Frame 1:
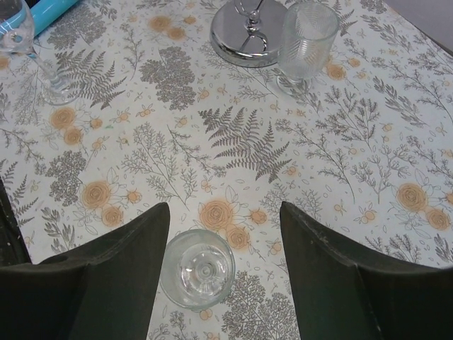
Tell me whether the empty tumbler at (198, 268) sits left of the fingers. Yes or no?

yes

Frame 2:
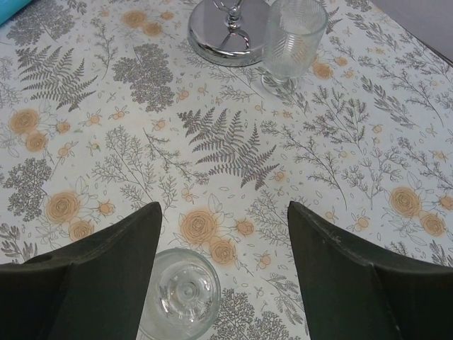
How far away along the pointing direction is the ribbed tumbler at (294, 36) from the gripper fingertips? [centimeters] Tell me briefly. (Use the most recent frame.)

Estimated 23.0 cm.

